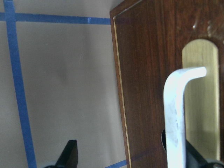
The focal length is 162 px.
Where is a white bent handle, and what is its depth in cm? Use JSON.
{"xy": [175, 115], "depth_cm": 12.0}
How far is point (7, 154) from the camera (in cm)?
20.7
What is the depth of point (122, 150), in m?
0.286
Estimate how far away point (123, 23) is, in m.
0.226
